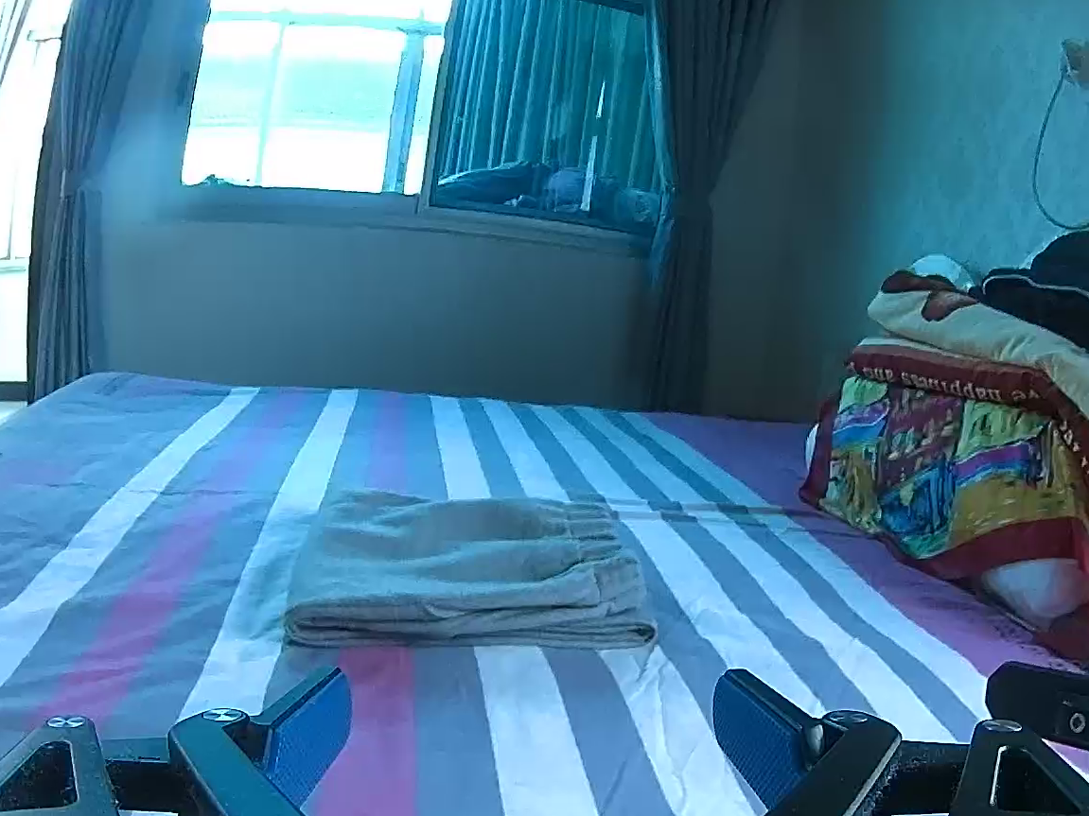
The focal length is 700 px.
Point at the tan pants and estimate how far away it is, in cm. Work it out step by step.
Pixel: (469, 571)
Edge pixels: (292, 568), (639, 571)
Size in the image = sqrt((639 - 292)^2 + (571 - 568)^2) = 347 px
Physical size: about 29.3 cm
Distance = focal length * physical size / size in the image = 700 * 29.3 / 347 = 59.1 cm
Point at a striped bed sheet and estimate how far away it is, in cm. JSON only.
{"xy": [62, 576], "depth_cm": 49.6}
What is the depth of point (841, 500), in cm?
103.7
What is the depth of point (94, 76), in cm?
141.4
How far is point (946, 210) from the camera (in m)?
1.43
